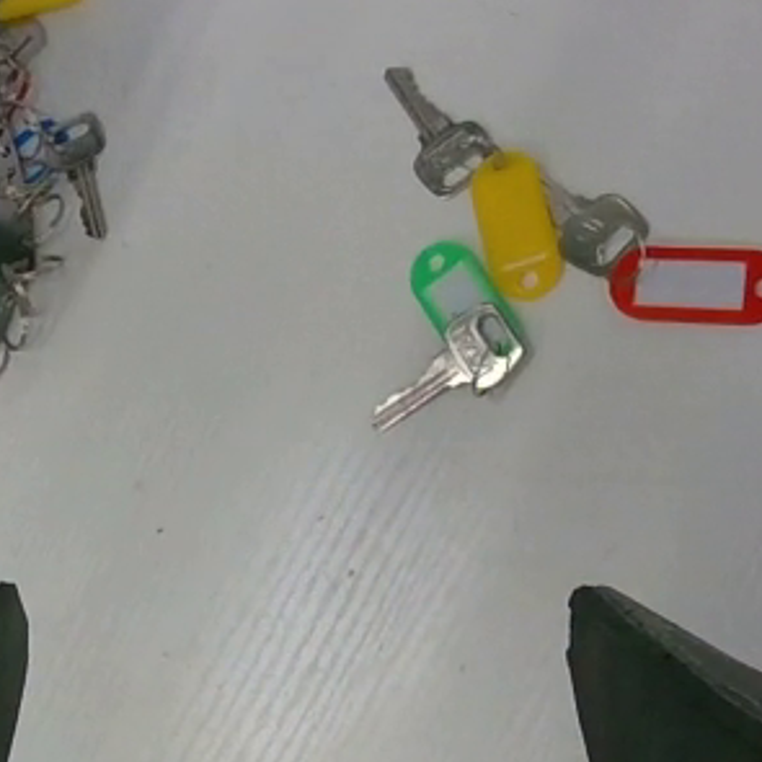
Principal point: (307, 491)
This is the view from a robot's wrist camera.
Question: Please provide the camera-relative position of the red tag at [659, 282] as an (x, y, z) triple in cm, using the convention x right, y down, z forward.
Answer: (10.3, -6.1, 29.4)

